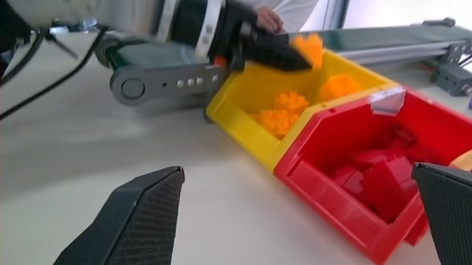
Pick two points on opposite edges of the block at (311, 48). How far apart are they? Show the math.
Real size ~ 3.8 cm
Edge pixels: (302, 36), (322, 61)
Size in the image = sqrt((322 - 302)**2 + (61 - 36)**2) = 32 px
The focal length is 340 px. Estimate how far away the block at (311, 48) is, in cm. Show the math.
Depth = focal length * real size / size in the image = 340 * 3.8 / 32 = 40.4 cm
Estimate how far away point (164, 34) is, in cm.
30.5
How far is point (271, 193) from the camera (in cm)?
29.6
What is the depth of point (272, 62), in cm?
35.2
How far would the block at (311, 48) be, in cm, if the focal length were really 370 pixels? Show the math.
Depth = focal length * real size / size in the image = 370 * 3.8 / 32 = 43.9 cm
